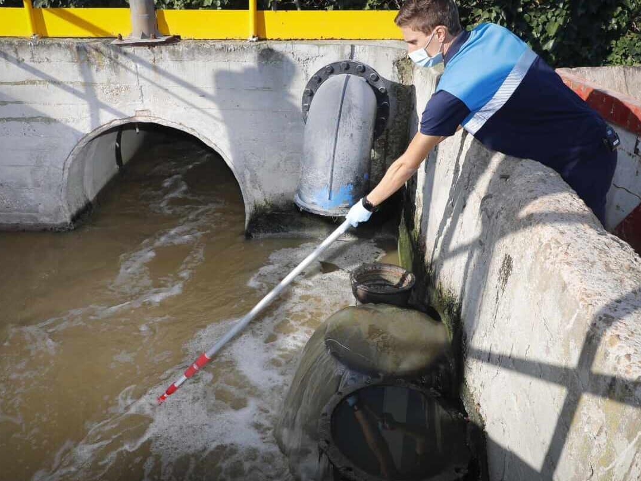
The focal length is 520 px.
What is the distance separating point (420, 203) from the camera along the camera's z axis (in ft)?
16.0

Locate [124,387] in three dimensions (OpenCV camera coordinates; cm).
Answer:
(-154, 115, 400)

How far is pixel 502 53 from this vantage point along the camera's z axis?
267 cm

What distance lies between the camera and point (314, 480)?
2.98 meters

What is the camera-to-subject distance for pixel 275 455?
11.3ft

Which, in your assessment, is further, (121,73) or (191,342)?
(121,73)

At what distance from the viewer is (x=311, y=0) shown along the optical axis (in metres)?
7.36

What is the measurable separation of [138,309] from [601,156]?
13.1ft

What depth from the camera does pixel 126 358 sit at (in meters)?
4.29

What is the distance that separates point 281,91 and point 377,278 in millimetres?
2547

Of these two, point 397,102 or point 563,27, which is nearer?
point 397,102

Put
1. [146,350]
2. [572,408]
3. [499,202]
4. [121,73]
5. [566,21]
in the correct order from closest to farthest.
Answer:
1. [572,408]
2. [499,202]
3. [146,350]
4. [121,73]
5. [566,21]

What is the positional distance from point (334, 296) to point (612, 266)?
340 cm

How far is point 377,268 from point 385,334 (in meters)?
0.96

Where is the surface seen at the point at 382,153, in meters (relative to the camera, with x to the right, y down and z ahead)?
(0.69, -0.96, 5.75)

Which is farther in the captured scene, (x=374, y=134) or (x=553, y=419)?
(x=374, y=134)

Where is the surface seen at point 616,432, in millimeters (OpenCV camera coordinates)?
(839, 546, 1503)

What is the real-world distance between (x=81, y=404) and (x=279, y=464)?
162 cm

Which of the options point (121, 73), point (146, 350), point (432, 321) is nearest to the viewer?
point (432, 321)

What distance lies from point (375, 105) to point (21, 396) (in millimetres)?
3987

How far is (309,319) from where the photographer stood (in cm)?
481

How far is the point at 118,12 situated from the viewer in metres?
5.36

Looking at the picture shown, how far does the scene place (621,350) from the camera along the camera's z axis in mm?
1535
